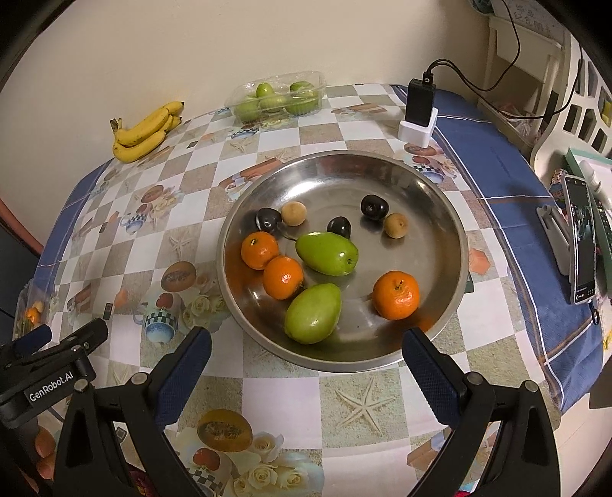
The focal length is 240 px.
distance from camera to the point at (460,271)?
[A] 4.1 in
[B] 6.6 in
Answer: [B] 6.6 in
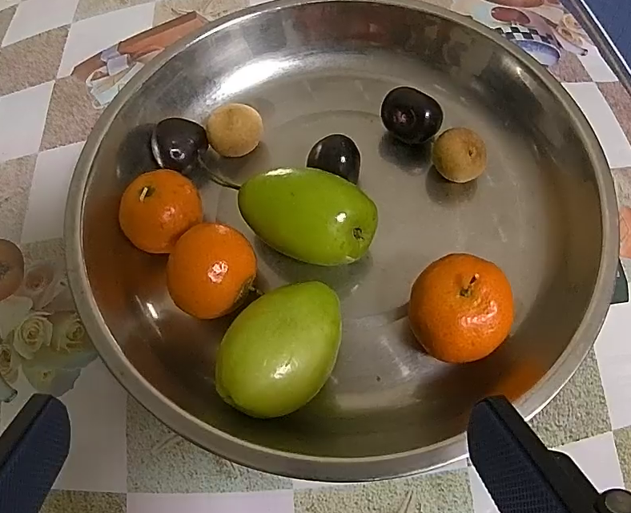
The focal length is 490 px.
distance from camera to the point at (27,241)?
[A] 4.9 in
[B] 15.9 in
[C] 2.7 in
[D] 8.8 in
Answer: [D] 8.8 in
